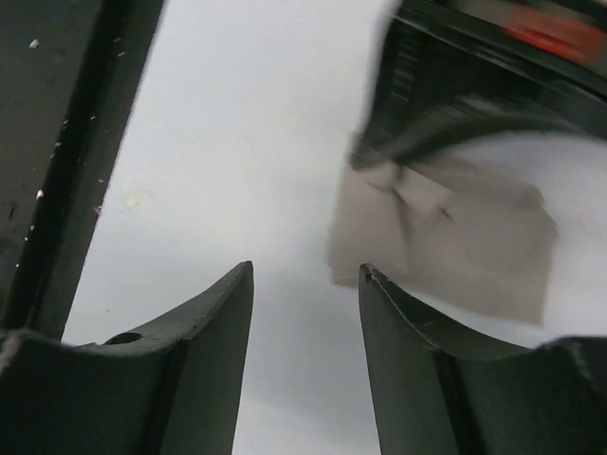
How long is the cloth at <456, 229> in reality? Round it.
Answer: 14 centimetres
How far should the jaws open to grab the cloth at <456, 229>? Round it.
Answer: 8 centimetres
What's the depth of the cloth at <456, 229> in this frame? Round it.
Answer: 22 centimetres
